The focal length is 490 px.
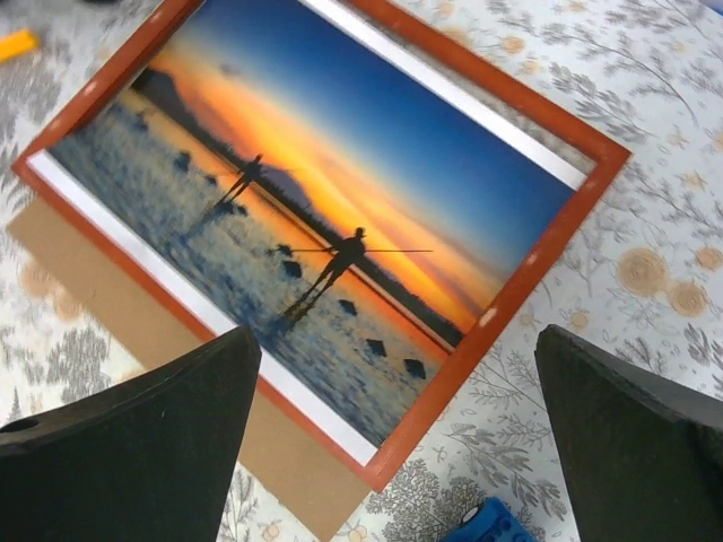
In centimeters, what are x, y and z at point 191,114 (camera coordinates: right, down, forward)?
(-15.7, -14.5, 46.7)

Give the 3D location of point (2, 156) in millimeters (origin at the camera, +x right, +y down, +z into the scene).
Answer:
(-345, -111, 497)

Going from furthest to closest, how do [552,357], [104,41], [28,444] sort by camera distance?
[104,41] > [552,357] > [28,444]

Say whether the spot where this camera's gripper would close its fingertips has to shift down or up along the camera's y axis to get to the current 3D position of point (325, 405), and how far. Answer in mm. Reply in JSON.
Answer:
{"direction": "down", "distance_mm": 84}

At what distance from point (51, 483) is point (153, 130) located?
1.516 ft

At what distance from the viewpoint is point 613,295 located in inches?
15.02

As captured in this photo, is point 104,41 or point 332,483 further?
point 104,41

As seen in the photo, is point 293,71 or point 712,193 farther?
point 293,71

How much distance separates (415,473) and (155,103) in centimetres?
40.7

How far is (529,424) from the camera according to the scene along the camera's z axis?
37.3cm

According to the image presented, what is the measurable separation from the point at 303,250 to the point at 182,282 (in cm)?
10.5

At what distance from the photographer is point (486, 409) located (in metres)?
0.380

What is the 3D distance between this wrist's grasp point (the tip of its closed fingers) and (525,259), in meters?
0.264

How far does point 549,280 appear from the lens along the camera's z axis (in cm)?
39.2

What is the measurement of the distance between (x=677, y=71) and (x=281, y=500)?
495 mm

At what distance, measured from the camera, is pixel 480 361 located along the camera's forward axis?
14.33 inches

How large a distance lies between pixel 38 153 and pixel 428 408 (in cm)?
40.6

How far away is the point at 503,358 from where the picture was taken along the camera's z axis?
386 mm

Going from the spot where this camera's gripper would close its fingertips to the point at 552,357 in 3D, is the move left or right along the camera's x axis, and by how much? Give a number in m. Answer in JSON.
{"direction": "right", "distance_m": 0.041}

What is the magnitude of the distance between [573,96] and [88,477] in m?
0.453

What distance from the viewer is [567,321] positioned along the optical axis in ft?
1.259

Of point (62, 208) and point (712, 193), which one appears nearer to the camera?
point (712, 193)

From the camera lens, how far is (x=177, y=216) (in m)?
0.446

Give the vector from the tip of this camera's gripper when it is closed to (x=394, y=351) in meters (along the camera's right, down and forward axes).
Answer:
(0.017, 0.046, 0.246)

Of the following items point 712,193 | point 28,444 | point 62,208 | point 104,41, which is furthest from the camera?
point 104,41

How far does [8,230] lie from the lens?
475 millimetres

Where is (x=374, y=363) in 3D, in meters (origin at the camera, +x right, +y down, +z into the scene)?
(0.011, 0.074, 0.394)
